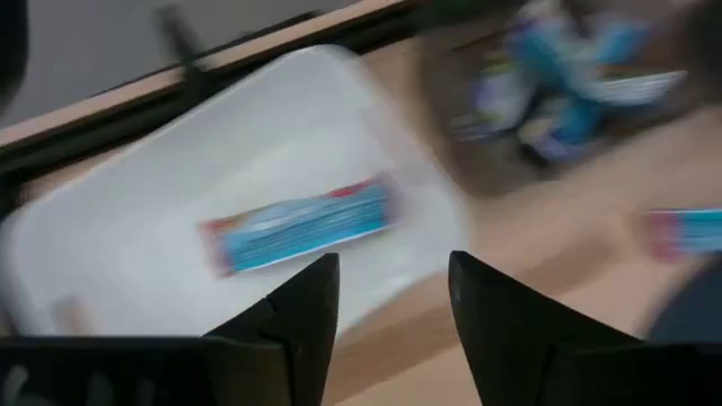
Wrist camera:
Does the ray from the fingers go within 0.027 m of the blue bar near column 300, row 223?
a. Yes
b. No
=> b. No
How far ahead of the fingertips, in the direction they point, is the blue bar near column 300, row 223?
a. 0.09 m
b. 0.12 m
c. 0.18 m
d. 0.25 m
=> b. 0.12 m
Should the end effector go left or right so it's aligned with the white bin near column 134, row 226?
a. left
b. right
=> a. left
How far to go forward till I'm level with the white bin near column 134, row 226?
a. 0.12 m
b. 0.20 m
c. 0.34 m
d. 0.58 m
=> a. 0.12 m
